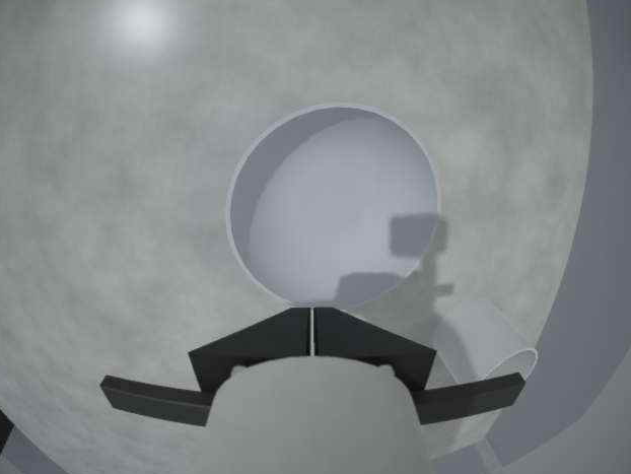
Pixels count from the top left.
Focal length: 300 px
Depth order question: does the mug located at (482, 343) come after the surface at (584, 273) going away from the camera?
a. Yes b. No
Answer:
b.
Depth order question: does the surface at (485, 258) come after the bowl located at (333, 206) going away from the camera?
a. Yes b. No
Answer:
a.
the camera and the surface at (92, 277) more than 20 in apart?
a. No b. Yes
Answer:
a.
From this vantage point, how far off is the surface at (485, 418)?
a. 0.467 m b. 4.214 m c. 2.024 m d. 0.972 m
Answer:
a.
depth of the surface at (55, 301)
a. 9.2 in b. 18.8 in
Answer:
a.
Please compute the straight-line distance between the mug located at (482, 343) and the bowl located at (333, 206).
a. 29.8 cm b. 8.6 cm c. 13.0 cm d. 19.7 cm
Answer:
d.
